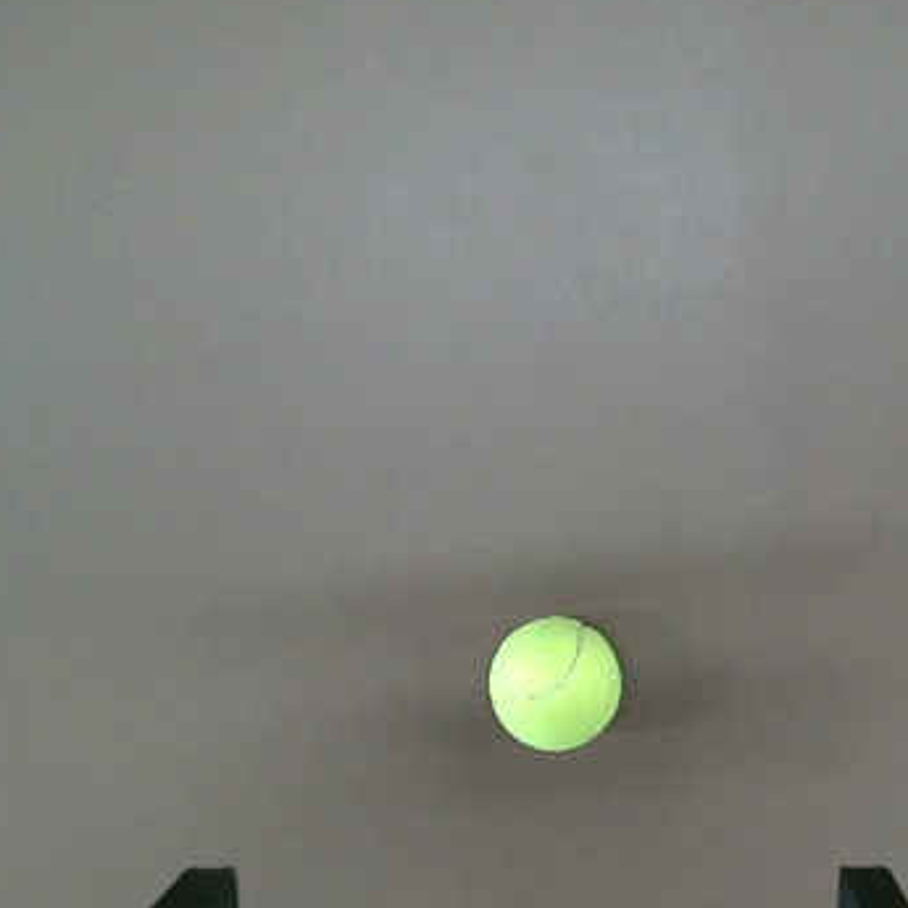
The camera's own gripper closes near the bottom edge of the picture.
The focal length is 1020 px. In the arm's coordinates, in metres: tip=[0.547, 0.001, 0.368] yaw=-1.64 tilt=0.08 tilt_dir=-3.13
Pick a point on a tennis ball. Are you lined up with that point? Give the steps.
Tennis ball: at (556, 682)
Going straight down, the gripper lands at: (581, 492)
Offset right in the picture ≈ -0.014 m
Offset up in the picture ≈ -0.086 m
Picture right, in the arm's axes = (cos(yaw), sin(yaw)) = (cos(-1.64), sin(-1.64)) = (-0.069, -0.998)
Picture up, in the arm's axes = (-sin(yaw), cos(yaw)) = (0.998, -0.069)
Move = offset right × picture right + offset up × picture up = -0.014 × (-0.069, -0.998) + (-0.086) × (0.998, -0.069) = (-0.085, 0.020) m
Target = tip + move = (0.547, 0.001) + (-0.085, 0.020) = (0.462, 0.021) m
Distance to move = √((-0.085)² + 0.020²) = 0.087 m
Lined up (within 0.02 m)? 0.087 ≥ 0.02, so no
